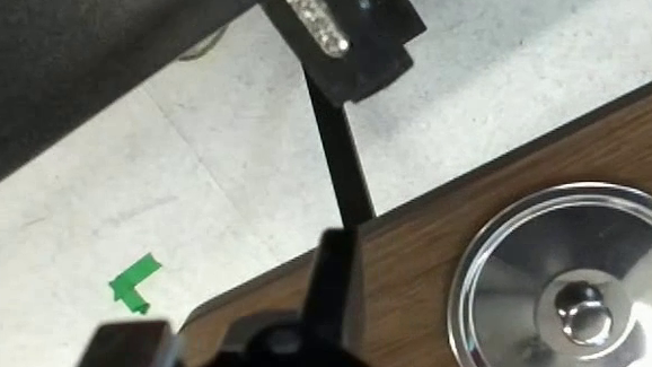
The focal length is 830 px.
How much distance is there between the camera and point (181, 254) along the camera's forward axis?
3.459ft

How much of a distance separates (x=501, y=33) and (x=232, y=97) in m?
0.32

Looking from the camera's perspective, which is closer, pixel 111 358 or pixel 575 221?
pixel 111 358

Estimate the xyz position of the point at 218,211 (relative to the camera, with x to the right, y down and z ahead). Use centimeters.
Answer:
(-12.6, 3.4, 103.2)

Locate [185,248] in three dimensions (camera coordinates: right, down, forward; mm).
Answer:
(-167, 79, 1052)

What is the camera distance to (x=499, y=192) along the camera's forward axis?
0.29 m

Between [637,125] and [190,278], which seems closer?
[637,125]

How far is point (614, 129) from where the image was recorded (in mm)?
275

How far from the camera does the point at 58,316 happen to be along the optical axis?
1.10 m

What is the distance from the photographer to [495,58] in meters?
0.91

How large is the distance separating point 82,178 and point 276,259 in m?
0.25

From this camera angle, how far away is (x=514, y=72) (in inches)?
35.83

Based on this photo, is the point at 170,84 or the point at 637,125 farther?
the point at 170,84

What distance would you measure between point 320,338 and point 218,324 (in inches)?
7.84

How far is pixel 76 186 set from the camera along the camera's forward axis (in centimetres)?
105.1

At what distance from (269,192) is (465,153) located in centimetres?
24.2

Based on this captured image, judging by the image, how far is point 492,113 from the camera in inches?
36.48

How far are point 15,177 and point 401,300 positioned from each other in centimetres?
100.3

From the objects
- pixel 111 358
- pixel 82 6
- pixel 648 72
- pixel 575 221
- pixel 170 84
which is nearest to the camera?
pixel 111 358

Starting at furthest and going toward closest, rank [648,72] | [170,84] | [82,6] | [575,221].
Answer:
[170,84] → [648,72] → [575,221] → [82,6]

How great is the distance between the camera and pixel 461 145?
0.94m

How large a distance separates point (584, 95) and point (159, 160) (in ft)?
1.66

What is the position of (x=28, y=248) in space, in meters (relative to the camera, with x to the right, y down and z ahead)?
(-0.356, 0.079, 1.080)
